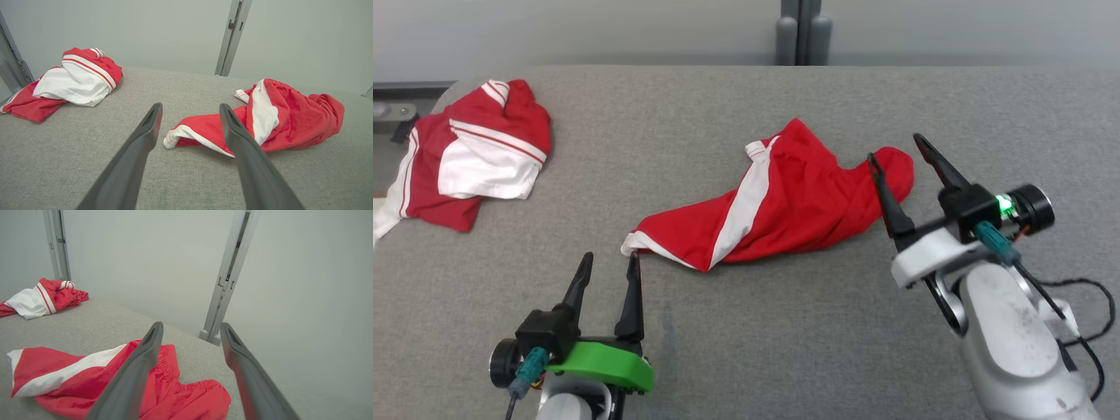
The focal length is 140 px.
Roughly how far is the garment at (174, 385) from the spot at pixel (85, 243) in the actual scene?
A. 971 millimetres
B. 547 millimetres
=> A.
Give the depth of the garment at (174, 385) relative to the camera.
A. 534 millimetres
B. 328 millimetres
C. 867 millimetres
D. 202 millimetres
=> D.
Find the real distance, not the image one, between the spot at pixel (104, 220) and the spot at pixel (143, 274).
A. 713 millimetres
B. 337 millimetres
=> B.
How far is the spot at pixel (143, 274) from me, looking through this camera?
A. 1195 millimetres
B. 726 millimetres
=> B.
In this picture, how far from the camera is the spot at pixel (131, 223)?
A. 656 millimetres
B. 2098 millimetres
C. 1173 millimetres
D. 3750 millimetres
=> A.
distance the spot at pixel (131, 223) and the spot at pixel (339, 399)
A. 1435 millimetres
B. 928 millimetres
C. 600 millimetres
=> B.
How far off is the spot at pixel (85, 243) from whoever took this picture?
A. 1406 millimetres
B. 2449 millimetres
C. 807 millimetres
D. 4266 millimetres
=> C.
